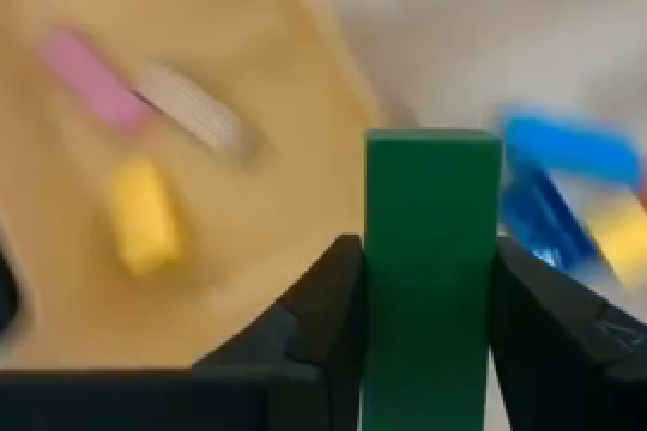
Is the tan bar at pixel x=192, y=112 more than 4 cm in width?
Nope.
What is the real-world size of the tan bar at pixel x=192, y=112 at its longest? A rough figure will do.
8 cm.
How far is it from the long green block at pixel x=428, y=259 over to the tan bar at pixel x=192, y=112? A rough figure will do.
25 cm.
